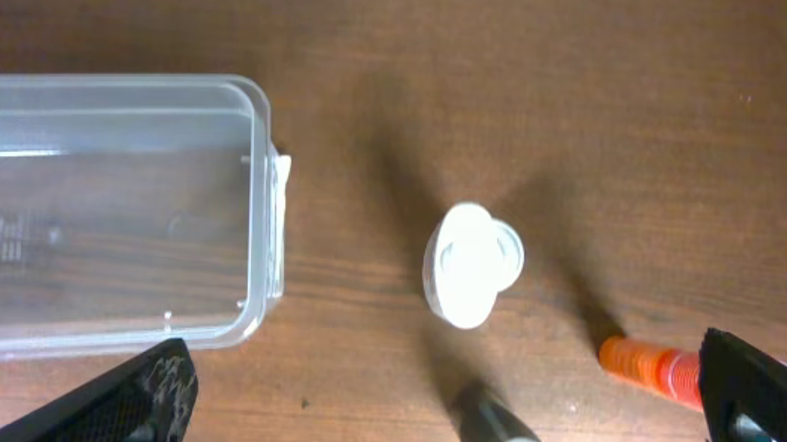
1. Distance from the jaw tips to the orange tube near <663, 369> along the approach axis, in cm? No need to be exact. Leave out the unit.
13
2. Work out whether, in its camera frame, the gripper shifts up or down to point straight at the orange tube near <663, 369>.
down
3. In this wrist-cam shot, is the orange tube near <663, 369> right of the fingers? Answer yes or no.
Yes.
